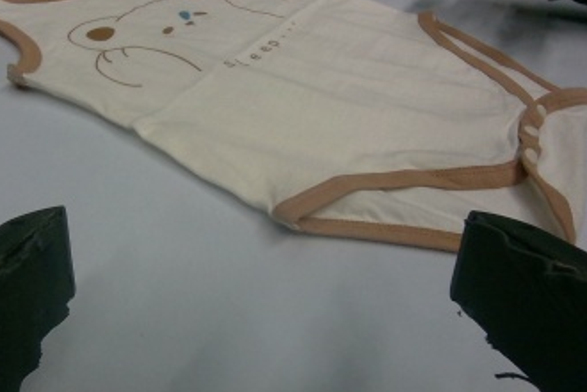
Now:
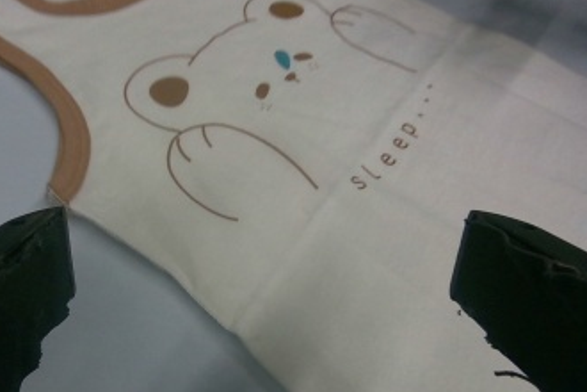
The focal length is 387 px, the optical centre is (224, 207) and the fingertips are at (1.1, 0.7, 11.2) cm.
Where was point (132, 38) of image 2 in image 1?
[76, 11]
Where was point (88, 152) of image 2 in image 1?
[39, 60]
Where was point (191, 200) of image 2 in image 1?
[109, 79]
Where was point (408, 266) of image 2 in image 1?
[261, 100]
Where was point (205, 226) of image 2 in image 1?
[118, 90]
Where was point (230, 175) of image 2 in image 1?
[139, 67]
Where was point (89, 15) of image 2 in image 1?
[46, 2]
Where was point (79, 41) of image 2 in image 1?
[37, 14]
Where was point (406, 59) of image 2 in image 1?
[277, 11]
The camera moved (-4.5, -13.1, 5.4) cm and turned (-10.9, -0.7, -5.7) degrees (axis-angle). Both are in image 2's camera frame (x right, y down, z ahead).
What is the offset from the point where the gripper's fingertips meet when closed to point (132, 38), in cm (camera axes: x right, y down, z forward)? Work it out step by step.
Same point in image 1: (76, 11)
Lens distortion: small
Corrected for the turn = (76, 11) rotated by (10.9, 0.7, 5.7) degrees = (89, -108)
Disparity in y = -108 - 38 = -146 px
Pixels from centre = -108 - 207 = -315 px
Depth = (focal length * move down - pixels from centre * move ahead) / disparity = (387 * (-13.1) - (-315) * 5.4) / (-146) = (-5069.7 - (-1701)) / (-146) = -3368.7 / (-146) = 23.1 cm
Right of the camera = (x - centre x) * depth / focal length = (132 - 224) * 23.1 / 387 = -5.5 cm
Down from the camera = (y - centre y) * depth / focal length = (38 - 207) * 23.1 / 387 = -10.1 cm
Offset = (right, down, depth) - fingertips = (-5.5, -10.1, 23.1) - (1.1, 0.7, 11.2) = (-6.6, -10.8, 11.9) cm
Between the fingers? no
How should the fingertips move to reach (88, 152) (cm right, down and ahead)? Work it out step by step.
Same point in image 1: (39, 60)
Lens distortion: small
Corrected for the turn = (39, 60) rotated by (10.9, 0.7, 5.7) degrees = (47, -51)
Disparity in y = -51 - 152 = -203 px
Pixels from centre = -51 - 207 = -258 px
Depth = (focal length * move down - pixels from centre * move ahead) / disparity = (387 * (-13.1) - (-258) * 5.4) / (-203) = (-5069.7 - (-1393.2)) / (-203) = -3676.5 / (-203) = 18.1 cm
Right of the camera = (x - centre x) * depth / focal length = (88 - 224) * 18.1 / 387 = -6.4 cm
Down from the camera = (y - centre y) * depth / focal length = (152 - 207) * 18.1 / 387 = -2.6 cm
Offset = (right, down, depth) - fingertips = (-6.4, -2.6, 18.1) - (1.1, 0.7, 11.2) = (-7.5, -3.3, 6.9) cm
Between the fingers? no
